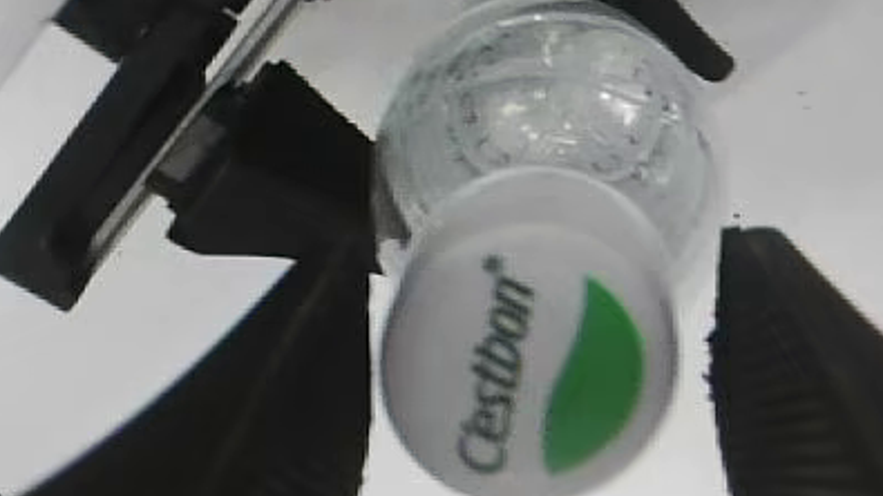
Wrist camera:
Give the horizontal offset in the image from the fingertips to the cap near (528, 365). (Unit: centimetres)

0.2 cm to the left

